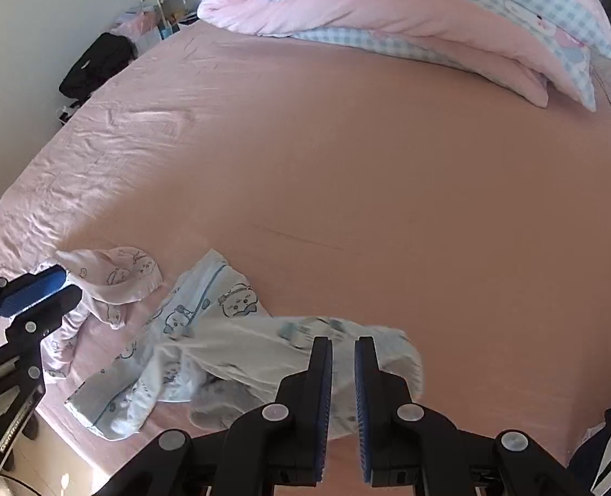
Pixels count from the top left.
Prompt: How far is the black bag seen at (99, 60) from where the picture was taken? Tell me briefly.
Response: I'd estimate 65.3 in.

Prompt: Is distance camera to the trousers seen at (216, 306) smaller than 7.5 in? True or false?
Response: False

Prompt: How far away from the viewer does point (58, 216) sit? Tell me briefly.
Response: 19.6 in from the camera.

Prompt: How far is the trousers seen at (216, 306) from the black bag seen at (99, 60)? Tell me briefly.
Response: Roughly 89.4 in.

